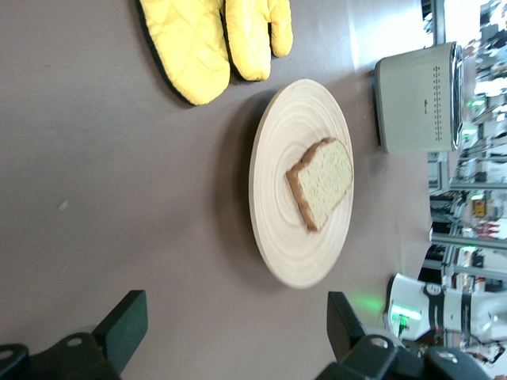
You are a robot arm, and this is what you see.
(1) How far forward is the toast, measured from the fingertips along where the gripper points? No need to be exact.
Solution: approx. 34 centimeters
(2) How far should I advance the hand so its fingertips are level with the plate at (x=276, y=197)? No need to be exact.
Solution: approx. 27 centimeters
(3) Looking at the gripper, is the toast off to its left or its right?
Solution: right
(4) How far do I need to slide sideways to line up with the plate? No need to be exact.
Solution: right by 4 centimeters
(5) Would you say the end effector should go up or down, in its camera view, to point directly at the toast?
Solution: up
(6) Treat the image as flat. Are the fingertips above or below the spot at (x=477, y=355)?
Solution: above
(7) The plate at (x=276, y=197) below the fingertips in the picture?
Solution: no
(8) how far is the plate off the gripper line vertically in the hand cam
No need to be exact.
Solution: up by 3 centimeters
